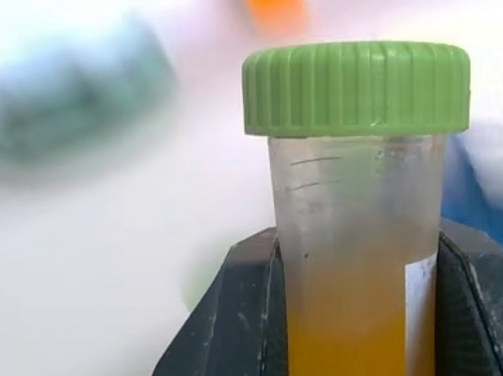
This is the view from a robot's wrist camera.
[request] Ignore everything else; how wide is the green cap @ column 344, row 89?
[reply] 1.2 centimeters
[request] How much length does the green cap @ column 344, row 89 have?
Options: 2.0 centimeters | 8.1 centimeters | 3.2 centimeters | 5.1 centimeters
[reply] 3.2 centimeters
